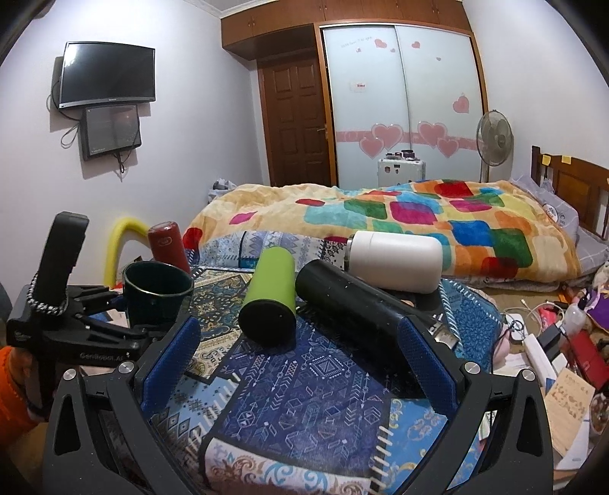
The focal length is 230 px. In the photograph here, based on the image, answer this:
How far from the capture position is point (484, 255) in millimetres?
521

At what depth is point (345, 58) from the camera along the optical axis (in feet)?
5.16

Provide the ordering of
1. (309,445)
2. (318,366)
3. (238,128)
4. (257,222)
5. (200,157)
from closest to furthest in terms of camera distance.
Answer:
(309,445) < (318,366) < (257,222) < (200,157) < (238,128)

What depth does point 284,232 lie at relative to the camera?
0.63 meters

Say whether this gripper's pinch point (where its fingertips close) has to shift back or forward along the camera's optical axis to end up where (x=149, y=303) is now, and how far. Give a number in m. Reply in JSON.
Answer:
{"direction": "forward", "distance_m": 0.031}

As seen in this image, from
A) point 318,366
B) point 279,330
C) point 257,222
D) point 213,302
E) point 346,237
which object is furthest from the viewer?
point 257,222

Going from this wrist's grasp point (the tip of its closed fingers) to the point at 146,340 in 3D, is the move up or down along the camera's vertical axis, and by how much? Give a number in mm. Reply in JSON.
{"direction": "down", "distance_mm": 31}

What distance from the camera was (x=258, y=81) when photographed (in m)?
2.38

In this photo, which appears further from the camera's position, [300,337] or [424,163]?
[424,163]

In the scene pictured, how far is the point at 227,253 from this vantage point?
0.66 metres

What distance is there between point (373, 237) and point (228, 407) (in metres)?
0.28

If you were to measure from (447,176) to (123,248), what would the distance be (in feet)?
8.47

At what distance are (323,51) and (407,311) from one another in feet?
7.69

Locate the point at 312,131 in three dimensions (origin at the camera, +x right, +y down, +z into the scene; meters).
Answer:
(0.175, -1.431, 2.512)

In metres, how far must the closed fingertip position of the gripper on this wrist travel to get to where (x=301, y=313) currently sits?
0.19

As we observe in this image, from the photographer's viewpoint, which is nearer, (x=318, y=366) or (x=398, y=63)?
(x=318, y=366)

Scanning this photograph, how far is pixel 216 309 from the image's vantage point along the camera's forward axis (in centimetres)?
34.2

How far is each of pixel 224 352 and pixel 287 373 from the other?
84mm

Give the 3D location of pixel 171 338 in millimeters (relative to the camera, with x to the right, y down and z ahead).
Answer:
(-54, 36, 85)

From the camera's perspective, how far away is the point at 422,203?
77.7 centimetres

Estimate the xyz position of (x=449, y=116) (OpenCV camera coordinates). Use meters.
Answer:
(1.355, -1.213, 1.513)

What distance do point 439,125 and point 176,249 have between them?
2220 mm

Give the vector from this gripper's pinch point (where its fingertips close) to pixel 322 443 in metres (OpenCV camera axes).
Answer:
(0.019, 0.119, 0.016)

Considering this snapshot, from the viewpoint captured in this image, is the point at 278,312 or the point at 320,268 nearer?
the point at 278,312

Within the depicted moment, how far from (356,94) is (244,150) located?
138.3cm

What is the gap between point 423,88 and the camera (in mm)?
1479

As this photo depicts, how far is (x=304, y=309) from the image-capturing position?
12.62 inches
